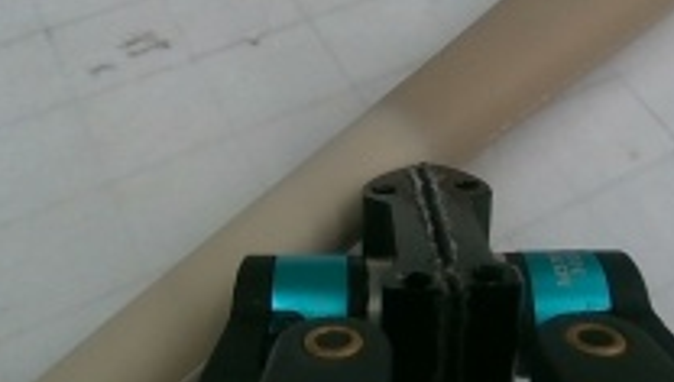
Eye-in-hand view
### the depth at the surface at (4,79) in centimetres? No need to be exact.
13 centimetres.

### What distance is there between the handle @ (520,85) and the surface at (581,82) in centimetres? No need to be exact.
3 centimetres.

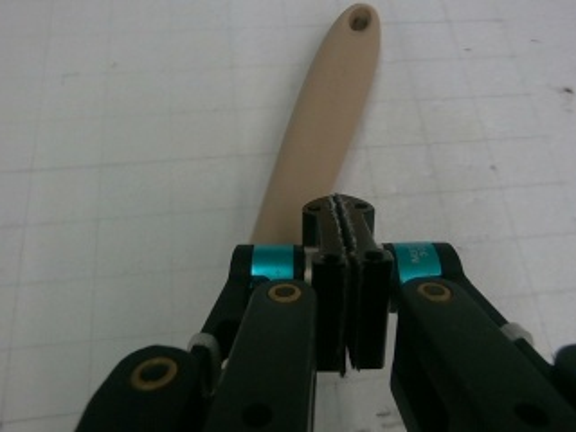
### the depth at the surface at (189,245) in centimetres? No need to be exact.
13 centimetres.

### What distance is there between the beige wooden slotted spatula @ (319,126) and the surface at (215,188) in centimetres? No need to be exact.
4 centimetres.

